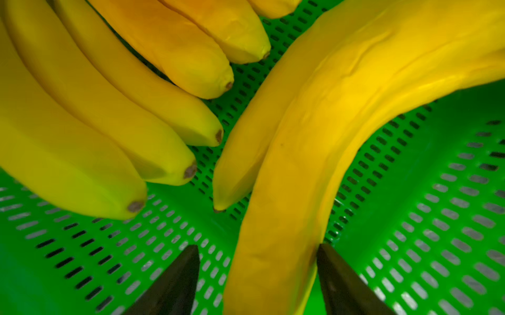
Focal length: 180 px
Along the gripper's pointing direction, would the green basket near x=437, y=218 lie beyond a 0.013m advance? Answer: yes
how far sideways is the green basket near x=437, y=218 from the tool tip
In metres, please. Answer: right by 0.12m
